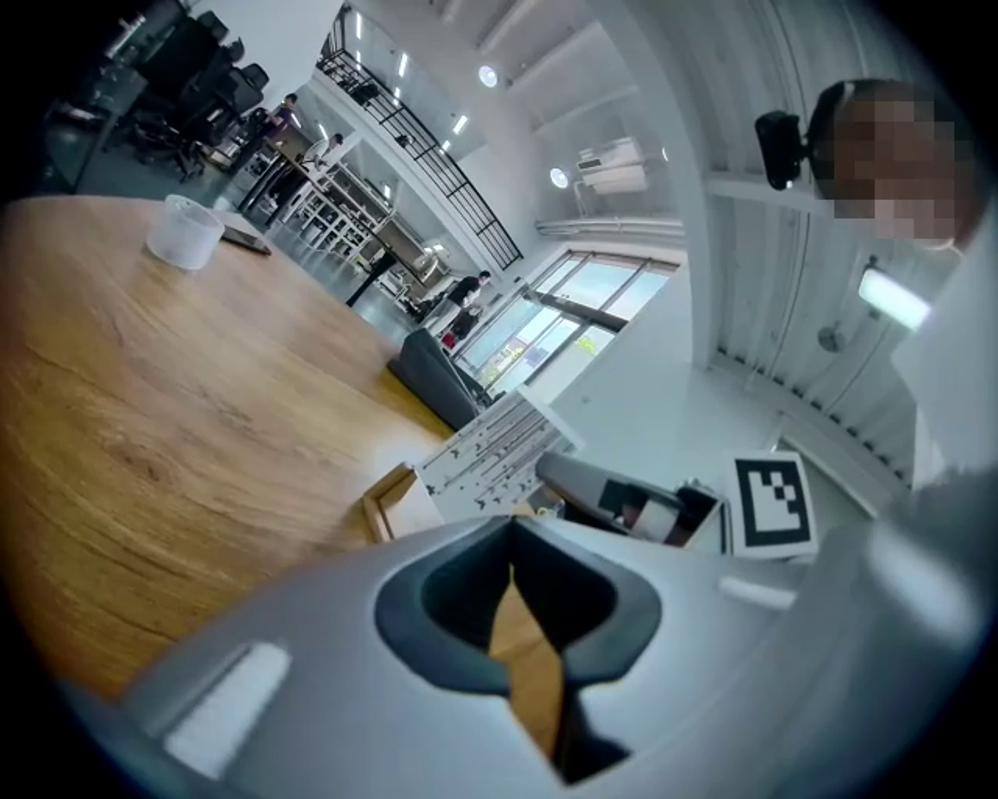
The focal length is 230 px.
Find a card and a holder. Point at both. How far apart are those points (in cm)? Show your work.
Card: pixel (491, 450), depth: about 20.5 cm
Holder: pixel (384, 501), depth: about 21.2 cm
Offset in the image plane: about 12.4 cm
Depth offset = 21.2 - 20.5 = 0.7 cm
Total distance = sqrt(offset in the image plane^2 + depth offset^2) = sqrt(12.4^2 + 0.7^2) = 12.4 cm
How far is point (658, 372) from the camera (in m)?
2.485
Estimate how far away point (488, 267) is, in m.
5.572
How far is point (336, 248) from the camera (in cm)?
382.6
